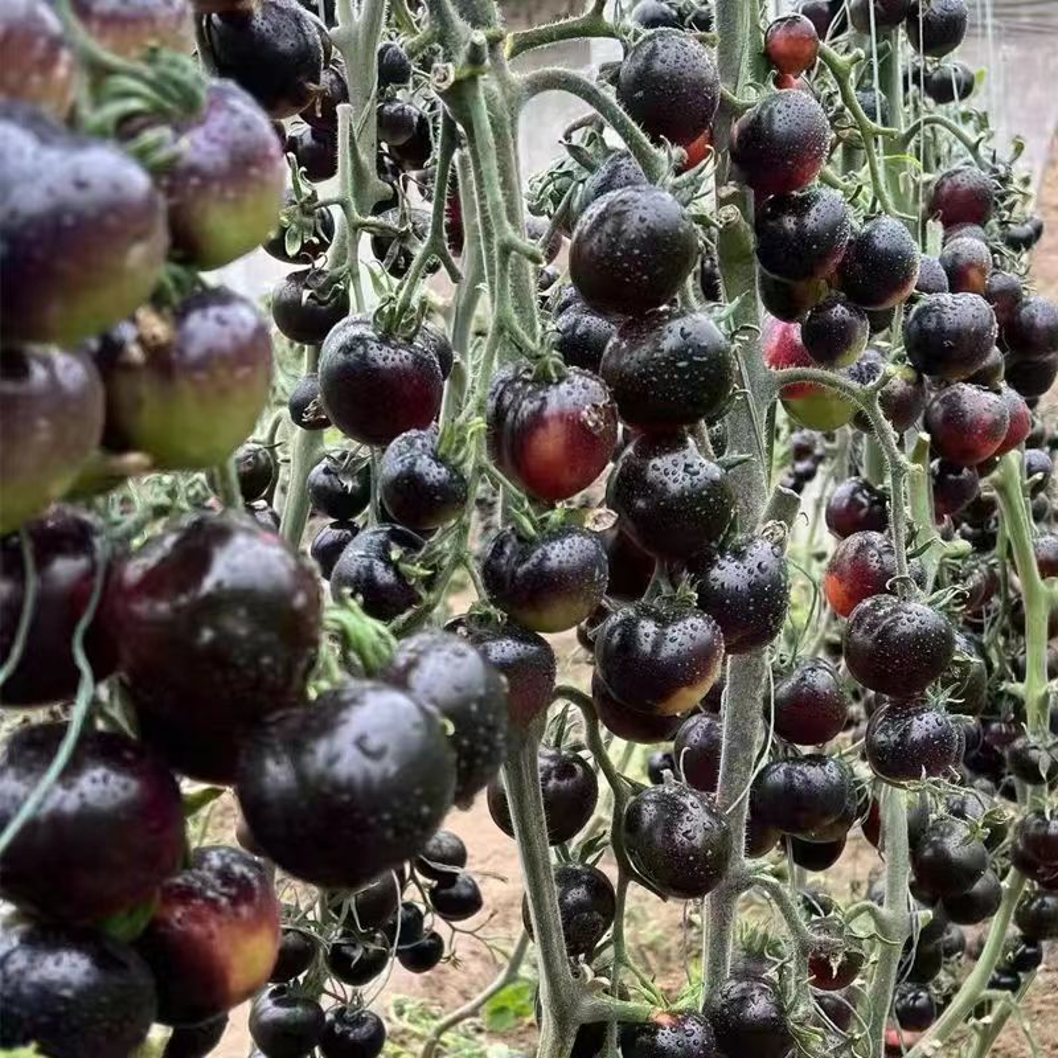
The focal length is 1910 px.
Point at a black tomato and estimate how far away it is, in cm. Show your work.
Location: (201, 639)
Opposite edges: (188, 774), (230, 517)
Apparent span = √((230 − 188)² + (774 − 517)²) = 260 px
Actual span ≈ 4.4 cm
Depth = focal length × actual span / apparent span = 1910 × 4.4 / 260 = 32.3 cm
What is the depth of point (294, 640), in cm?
32.6
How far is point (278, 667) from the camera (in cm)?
32.5
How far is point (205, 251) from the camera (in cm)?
32.6
